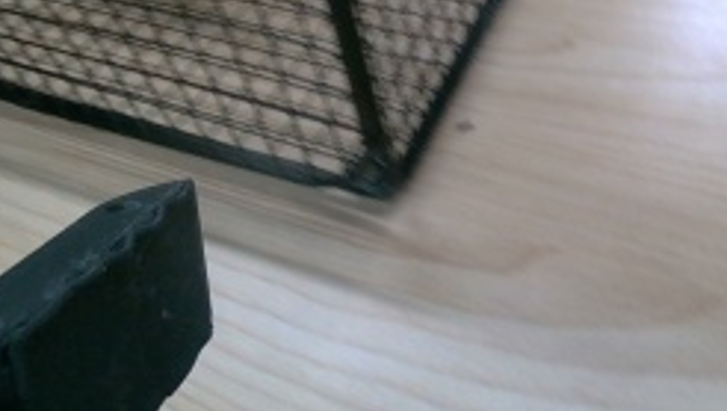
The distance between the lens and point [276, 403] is 18.4 centimetres.
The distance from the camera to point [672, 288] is 17.8 centimetres.
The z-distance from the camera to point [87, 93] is 27.3 centimetres.
